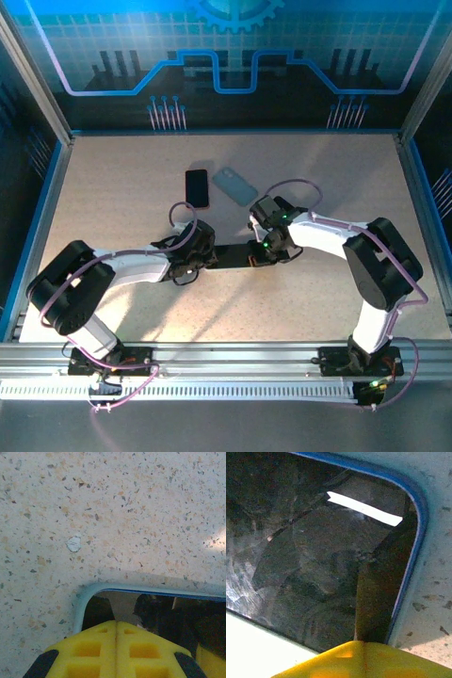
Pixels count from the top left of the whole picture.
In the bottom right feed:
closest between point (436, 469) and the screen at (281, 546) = Point (436, 469)
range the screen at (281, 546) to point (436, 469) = 5.9 cm
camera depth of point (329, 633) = 10.5 cm
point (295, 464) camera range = 8.4 cm
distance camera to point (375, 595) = 8.9 cm
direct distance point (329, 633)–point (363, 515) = 5.0 cm
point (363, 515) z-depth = 8.1 cm
